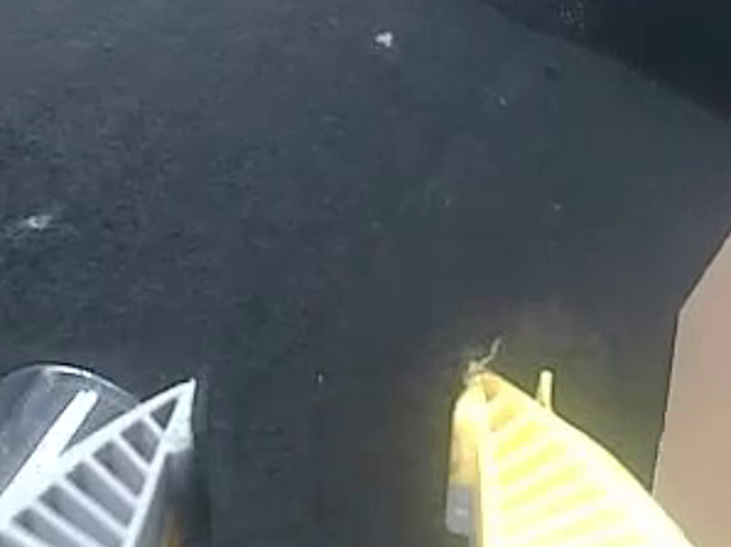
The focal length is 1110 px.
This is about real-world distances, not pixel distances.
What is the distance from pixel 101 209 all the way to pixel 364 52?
0.399 feet

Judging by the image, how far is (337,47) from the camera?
0.358m

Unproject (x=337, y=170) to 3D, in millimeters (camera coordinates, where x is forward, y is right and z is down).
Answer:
(315, -8, -29)

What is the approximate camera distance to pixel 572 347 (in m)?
0.296

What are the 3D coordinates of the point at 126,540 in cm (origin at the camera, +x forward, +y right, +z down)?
(9.9, -2.1, 2.3)

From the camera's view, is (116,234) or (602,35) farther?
(602,35)

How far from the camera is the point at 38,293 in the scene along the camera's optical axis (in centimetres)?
25.1

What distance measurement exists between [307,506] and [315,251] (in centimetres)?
7.6

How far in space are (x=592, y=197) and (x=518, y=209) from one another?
2.9 centimetres

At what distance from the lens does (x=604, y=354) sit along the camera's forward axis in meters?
0.298

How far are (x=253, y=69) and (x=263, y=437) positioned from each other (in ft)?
0.438

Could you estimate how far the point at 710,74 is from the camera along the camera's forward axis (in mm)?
572

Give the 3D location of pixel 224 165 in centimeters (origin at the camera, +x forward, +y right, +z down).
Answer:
(30.1, -3.8, -2.9)

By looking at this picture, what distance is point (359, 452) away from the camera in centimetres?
25.1

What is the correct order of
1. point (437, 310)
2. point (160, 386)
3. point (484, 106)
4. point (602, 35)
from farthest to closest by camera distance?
point (602, 35) > point (484, 106) > point (437, 310) > point (160, 386)

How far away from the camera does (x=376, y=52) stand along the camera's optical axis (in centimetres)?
36.4

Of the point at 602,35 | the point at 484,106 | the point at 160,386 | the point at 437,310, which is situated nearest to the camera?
the point at 160,386

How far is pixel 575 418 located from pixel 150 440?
17.9cm

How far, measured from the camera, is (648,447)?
0.280 m

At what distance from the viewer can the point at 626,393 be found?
29.0cm

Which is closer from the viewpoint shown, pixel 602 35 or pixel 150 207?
pixel 150 207

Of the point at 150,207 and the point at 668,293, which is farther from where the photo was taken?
the point at 668,293

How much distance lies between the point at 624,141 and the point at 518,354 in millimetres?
117
